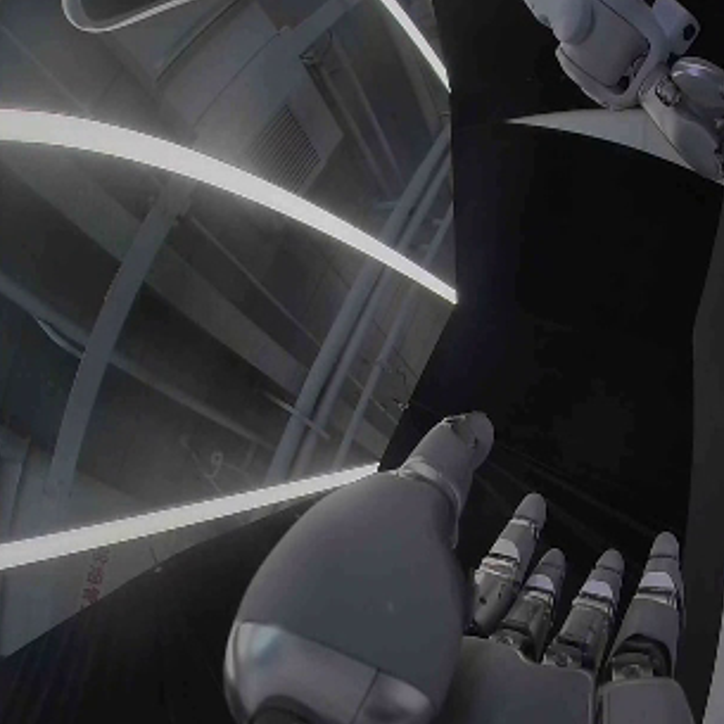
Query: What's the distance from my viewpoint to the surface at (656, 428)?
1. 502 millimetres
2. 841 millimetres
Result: 2.
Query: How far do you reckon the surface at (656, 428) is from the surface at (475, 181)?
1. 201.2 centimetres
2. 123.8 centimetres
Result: 2.
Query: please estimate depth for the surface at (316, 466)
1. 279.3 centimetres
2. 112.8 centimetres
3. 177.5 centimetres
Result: 1.
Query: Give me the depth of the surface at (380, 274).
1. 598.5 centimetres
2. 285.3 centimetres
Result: 2.
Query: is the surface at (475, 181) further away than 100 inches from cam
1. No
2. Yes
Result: 1.
